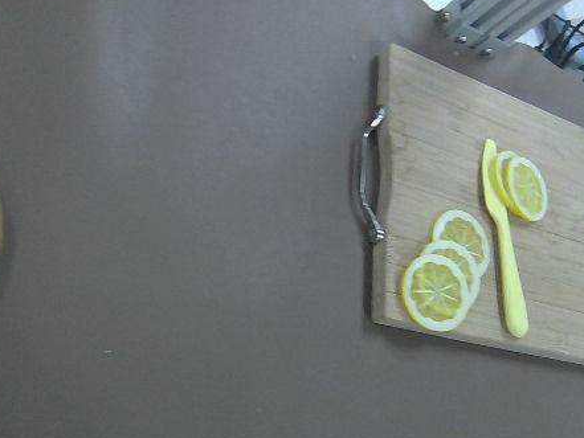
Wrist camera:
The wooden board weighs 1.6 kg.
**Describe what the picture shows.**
A wooden cutting board with a metal handle sits on a dark brownish-grey surface, holding lemon slices and a yellow knife.

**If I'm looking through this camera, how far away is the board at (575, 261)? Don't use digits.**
Five hundred fifty-seven millimetres.

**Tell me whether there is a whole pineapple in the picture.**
No, there is no whole pineapple in the picture.

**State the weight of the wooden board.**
The wooden board weighs 1.6 kg.

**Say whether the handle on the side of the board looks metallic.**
Yes, the handle on the side of the board looks metallic.

